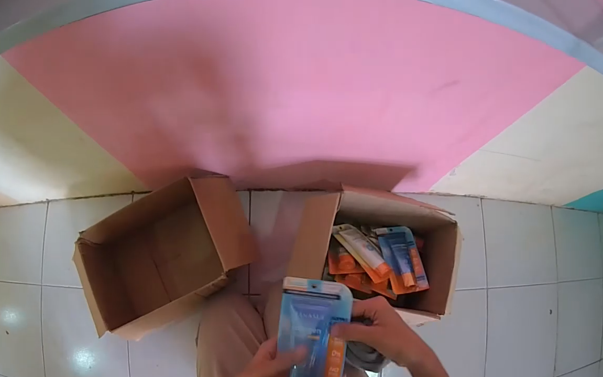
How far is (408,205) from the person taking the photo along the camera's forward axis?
0.57 metres

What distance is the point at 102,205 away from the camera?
2.370 feet

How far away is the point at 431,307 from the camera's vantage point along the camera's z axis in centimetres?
53.5

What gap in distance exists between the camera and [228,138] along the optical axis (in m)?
0.51

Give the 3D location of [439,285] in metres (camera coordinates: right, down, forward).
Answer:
(0.259, 0.173, 0.542)

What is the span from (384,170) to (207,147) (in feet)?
1.14

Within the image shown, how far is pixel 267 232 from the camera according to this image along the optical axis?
2.410 ft

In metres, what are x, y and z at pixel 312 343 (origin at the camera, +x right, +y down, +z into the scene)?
(0.013, 0.168, 0.322)

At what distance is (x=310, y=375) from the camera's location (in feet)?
1.01

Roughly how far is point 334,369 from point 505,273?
0.66 meters

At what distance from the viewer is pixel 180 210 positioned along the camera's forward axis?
2.364ft

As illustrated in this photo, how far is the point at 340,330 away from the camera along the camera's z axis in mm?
328

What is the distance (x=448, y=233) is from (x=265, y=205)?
0.41 m

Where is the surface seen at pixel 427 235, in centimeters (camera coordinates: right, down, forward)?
(27.9, 9.6, 66.9)

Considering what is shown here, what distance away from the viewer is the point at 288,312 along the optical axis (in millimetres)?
340

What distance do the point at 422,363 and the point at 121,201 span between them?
0.75 meters

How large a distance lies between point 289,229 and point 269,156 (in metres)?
0.23

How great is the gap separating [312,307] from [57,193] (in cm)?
76.6
